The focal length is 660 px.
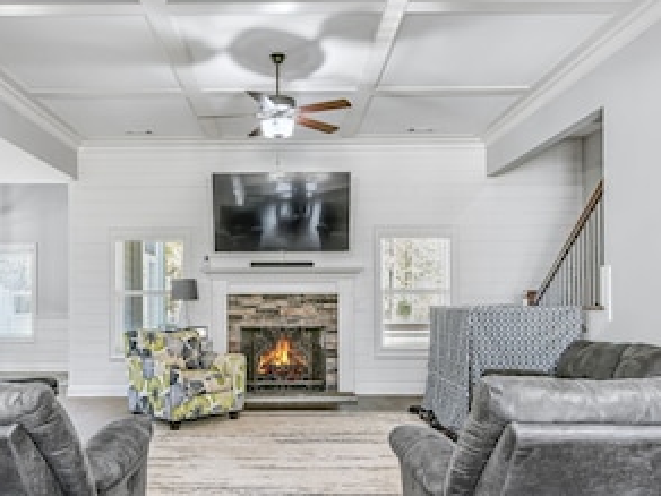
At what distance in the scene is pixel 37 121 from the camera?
632cm

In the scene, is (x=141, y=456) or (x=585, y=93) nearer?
(x=141, y=456)

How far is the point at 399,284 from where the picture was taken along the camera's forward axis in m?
7.66

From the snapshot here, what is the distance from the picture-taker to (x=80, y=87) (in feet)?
18.5

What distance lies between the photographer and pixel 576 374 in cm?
461

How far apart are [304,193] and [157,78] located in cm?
238

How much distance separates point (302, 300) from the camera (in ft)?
24.8

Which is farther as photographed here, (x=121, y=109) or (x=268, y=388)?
(x=268, y=388)

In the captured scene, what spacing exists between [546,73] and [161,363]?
4.09 m

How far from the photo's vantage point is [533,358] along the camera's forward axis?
5.25m

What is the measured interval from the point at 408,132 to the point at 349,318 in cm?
217

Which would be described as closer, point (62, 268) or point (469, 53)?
point (469, 53)

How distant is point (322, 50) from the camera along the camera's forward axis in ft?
16.2

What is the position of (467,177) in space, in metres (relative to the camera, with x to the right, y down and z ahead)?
(1.55, -0.78, 7.75)

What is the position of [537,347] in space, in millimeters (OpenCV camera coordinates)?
(1623, 802, 5279)

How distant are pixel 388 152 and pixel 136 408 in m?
3.98

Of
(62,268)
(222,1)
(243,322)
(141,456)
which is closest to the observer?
(141,456)

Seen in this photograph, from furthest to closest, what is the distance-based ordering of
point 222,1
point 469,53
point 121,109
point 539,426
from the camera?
point 121,109 → point 469,53 → point 222,1 → point 539,426

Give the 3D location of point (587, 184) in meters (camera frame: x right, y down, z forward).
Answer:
(2.88, -0.69, 7.71)

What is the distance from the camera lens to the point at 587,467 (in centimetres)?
185

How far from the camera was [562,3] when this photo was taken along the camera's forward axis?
4.28 m

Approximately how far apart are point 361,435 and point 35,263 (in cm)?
609

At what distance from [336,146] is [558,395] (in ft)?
19.8
